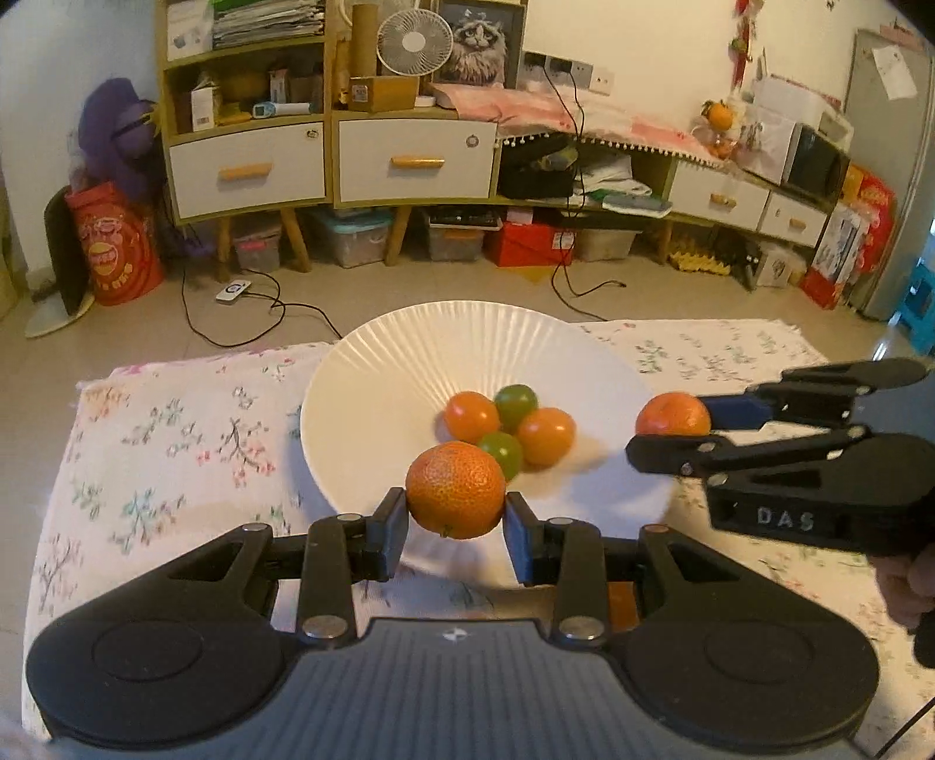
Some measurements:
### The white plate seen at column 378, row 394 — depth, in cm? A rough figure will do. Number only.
26

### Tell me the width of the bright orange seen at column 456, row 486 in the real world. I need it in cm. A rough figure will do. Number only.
3

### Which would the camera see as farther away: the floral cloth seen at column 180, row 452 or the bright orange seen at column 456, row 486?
floral cloth

